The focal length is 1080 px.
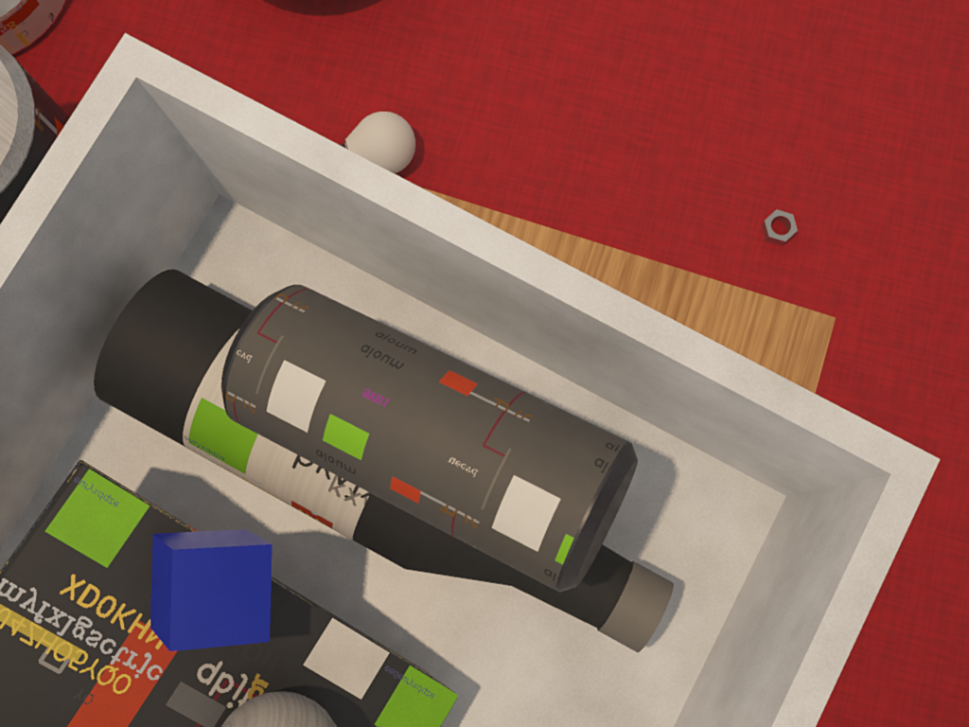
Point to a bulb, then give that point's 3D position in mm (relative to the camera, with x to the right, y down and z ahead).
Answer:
(383, 141), at (-42, -94, 454)

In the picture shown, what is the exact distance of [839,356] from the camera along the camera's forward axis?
18.35 inches

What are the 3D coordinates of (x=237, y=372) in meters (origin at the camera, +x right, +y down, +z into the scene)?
(-0.080, 0.003, 0.351)

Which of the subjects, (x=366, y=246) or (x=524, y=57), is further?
(x=524, y=57)

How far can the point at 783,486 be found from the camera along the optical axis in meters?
0.44

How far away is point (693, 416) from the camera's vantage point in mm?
403

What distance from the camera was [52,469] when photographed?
453mm

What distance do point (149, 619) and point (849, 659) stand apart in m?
0.28

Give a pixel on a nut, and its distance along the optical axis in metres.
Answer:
(784, 220), 0.473 metres

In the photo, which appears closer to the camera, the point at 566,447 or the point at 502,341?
the point at 566,447

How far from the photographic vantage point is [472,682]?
438 millimetres

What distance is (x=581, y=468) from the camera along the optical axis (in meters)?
0.33

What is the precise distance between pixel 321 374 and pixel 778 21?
0.947ft

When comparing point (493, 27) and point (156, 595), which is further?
point (493, 27)

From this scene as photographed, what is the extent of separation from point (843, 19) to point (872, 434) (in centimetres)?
24.2

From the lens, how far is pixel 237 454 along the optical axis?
1.326 ft

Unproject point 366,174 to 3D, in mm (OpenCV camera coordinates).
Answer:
(-39, -62, 354)

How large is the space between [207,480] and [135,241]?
10.3cm

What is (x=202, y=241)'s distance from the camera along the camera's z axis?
1.544 feet
